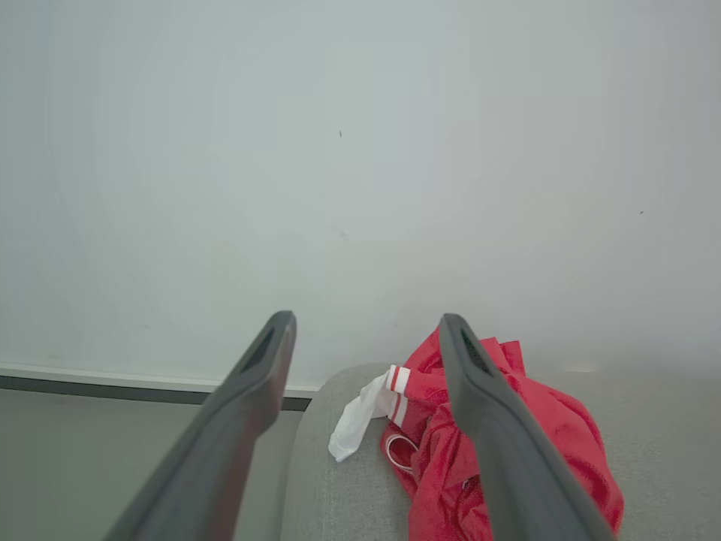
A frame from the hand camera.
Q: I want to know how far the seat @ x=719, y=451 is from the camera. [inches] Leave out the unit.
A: 14.9
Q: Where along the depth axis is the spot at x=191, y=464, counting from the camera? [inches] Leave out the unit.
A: 2.4
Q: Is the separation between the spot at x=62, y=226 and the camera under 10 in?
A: No
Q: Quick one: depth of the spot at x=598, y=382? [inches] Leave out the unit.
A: 19.0
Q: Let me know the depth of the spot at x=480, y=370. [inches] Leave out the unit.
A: 3.3
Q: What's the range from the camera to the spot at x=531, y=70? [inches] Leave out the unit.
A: 20.8
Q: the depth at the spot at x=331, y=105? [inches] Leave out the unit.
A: 21.8
